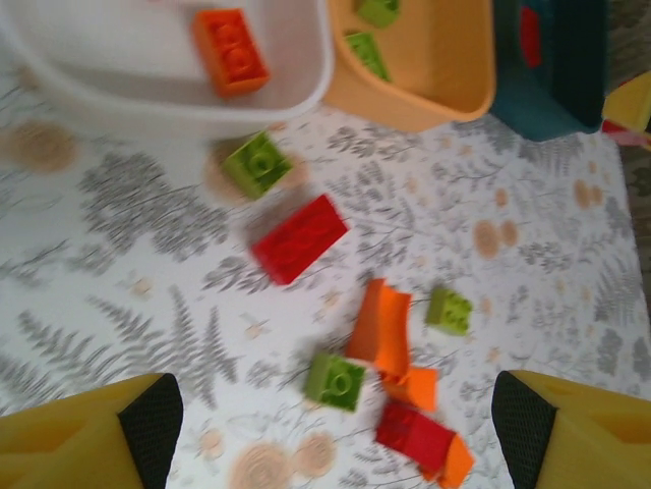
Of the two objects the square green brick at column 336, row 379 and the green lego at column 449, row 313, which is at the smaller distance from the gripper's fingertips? the square green brick
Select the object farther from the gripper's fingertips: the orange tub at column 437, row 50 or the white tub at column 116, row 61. the orange tub
